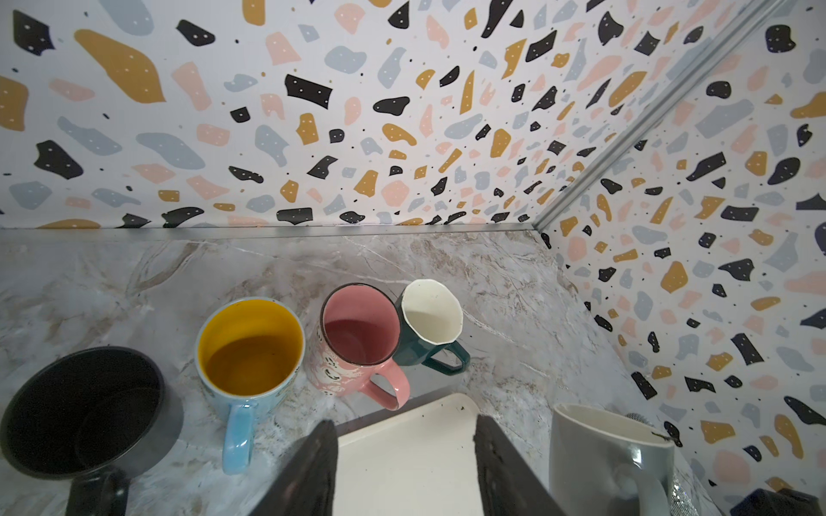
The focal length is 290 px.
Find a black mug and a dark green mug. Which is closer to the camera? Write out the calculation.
Black mug: at (93, 418), depth ≈ 26.1 cm
Dark green mug: at (428, 308), depth ≈ 39.2 cm
Compare the depths: 26.1 < 39.2
Closer to the camera: black mug
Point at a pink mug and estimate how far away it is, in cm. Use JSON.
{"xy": [359, 328], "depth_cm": 37.2}
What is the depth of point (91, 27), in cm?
23.4
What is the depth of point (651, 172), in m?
0.632
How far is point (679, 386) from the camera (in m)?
0.623
